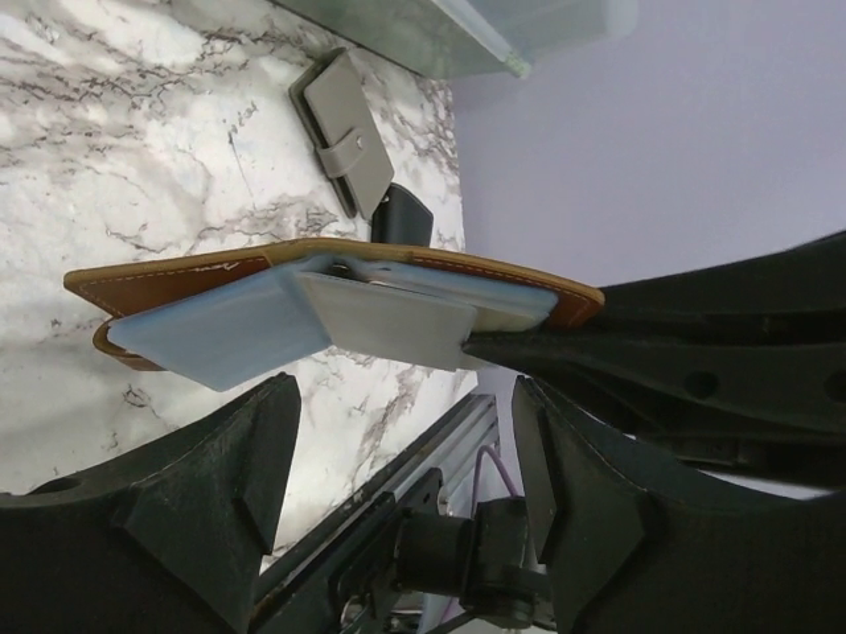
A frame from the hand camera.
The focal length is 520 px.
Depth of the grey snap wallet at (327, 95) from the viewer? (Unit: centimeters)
34.8 centimeters.
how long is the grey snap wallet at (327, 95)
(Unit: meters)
0.108 meters.
